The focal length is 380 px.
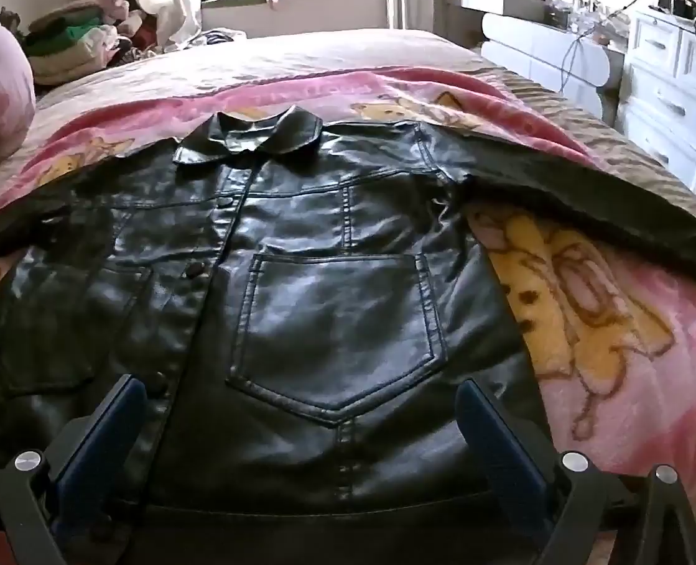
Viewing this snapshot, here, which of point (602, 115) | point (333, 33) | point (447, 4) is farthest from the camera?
point (447, 4)

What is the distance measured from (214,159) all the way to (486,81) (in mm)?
587

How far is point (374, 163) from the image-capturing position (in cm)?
40.3

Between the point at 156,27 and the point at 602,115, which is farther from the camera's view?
the point at 156,27

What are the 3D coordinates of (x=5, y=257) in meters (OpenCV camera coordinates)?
(-0.419, -0.029, 0.328)

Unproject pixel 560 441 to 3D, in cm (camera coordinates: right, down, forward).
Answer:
(12.7, 9.2, 18.5)

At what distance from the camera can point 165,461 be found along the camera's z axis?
0.171 metres

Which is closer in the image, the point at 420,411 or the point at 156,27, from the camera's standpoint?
the point at 420,411

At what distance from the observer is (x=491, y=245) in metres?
0.320

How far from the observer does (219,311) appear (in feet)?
0.849

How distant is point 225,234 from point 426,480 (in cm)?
26.8

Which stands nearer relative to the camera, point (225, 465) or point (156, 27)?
point (225, 465)

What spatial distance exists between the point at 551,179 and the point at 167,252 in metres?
0.387

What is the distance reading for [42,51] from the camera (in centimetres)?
127.5

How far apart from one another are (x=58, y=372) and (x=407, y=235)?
0.975ft

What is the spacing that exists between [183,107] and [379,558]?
0.819 meters

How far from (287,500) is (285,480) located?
11mm

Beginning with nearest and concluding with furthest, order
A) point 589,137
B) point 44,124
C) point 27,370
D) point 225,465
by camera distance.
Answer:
point 225,465 < point 27,370 < point 589,137 < point 44,124

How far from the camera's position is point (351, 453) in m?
0.176

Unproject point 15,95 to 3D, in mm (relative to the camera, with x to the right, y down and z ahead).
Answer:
(-822, -479, 597)

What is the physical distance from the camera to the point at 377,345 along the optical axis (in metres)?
0.231

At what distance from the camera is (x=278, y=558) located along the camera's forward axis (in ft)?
0.443

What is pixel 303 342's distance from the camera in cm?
23.7
